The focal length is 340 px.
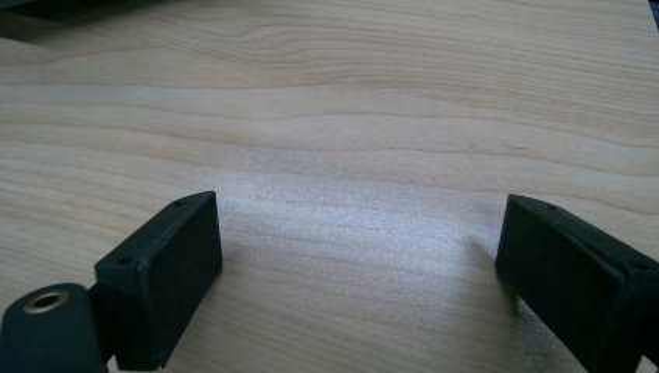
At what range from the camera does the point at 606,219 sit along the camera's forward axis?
10.8 centimetres

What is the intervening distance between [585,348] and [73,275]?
0.130 m

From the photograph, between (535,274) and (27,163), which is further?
(27,163)

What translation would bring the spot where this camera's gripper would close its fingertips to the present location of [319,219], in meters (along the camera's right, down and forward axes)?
(-0.012, 0.002, -0.004)

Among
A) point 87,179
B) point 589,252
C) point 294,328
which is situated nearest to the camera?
point 589,252

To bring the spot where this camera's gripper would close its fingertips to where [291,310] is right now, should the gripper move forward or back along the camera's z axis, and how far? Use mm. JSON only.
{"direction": "back", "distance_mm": 17}

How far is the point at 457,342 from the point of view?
0.300 feet

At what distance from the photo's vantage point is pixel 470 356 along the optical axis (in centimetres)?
9.0

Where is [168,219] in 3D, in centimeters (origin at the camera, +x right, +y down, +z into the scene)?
(-3.4, 0.7, 7.1)

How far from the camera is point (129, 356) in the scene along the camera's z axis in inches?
2.45

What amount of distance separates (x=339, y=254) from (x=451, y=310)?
36 mm

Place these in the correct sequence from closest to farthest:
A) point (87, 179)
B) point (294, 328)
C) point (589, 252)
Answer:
point (589, 252) → point (294, 328) → point (87, 179)

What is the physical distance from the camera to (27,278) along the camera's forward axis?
0.325ft

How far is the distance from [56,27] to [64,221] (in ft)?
0.332

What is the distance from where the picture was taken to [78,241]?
104 millimetres

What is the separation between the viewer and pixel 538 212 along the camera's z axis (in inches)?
2.99

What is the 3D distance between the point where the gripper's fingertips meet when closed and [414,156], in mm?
30

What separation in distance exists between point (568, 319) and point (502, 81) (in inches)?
3.93

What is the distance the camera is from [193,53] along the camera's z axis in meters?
0.143

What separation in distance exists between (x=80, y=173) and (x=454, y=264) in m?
0.128

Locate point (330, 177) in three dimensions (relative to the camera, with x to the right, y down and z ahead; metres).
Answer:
(0.001, -0.003, 0.115)

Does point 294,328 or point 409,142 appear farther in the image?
point 409,142

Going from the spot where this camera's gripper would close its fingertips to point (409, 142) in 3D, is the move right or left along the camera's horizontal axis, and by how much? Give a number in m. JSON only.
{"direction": "right", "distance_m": 0.020}

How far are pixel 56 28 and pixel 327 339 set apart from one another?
176mm

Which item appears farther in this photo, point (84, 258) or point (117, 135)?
point (117, 135)

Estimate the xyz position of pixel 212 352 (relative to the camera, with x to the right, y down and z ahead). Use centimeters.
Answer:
(-3.1, 4.4, 9.0)

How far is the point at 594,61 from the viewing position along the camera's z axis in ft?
0.465
